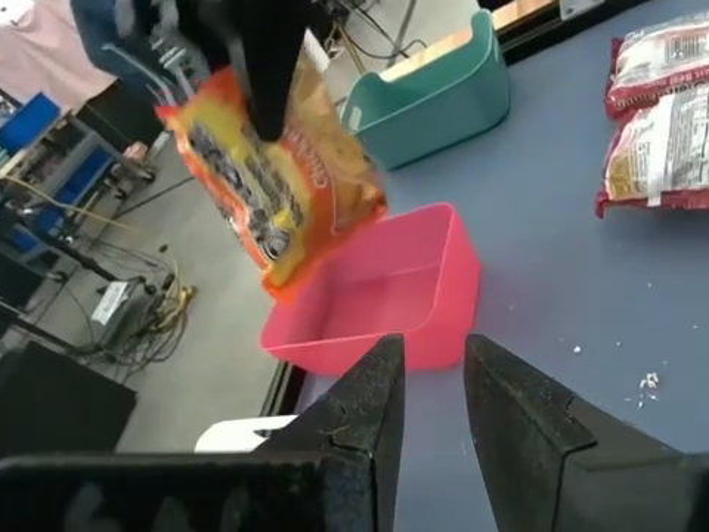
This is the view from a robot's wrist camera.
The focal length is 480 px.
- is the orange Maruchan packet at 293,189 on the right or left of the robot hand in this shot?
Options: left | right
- left
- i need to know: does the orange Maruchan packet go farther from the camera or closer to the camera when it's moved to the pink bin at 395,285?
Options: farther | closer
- farther
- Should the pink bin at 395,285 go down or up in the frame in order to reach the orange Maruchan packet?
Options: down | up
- up
